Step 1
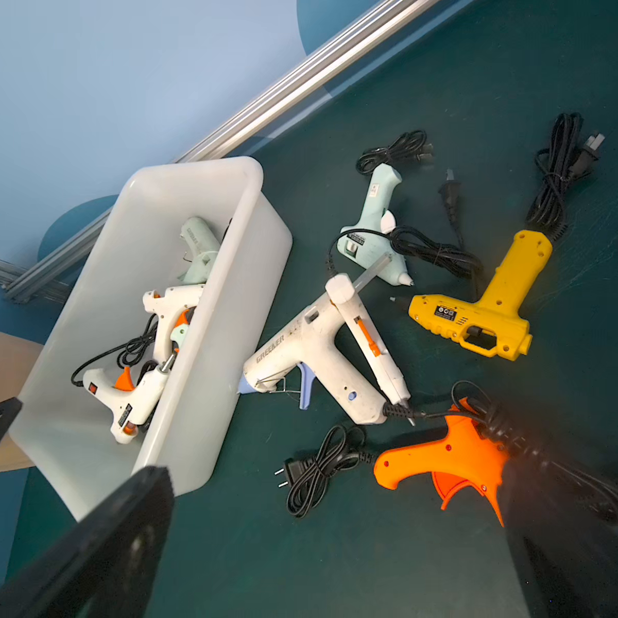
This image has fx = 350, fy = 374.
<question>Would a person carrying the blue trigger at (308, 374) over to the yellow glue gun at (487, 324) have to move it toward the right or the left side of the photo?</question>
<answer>right</answer>
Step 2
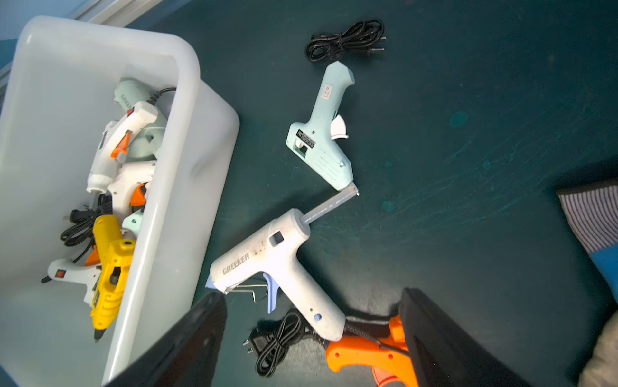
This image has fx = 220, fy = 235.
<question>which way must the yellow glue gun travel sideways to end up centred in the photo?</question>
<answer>right</answer>
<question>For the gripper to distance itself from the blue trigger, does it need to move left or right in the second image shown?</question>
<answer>right</answer>
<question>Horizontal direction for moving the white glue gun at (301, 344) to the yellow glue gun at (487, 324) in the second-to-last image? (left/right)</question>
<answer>right</answer>
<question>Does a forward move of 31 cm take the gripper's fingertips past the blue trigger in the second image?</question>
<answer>yes</answer>
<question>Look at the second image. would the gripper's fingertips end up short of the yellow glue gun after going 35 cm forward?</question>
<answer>no</answer>
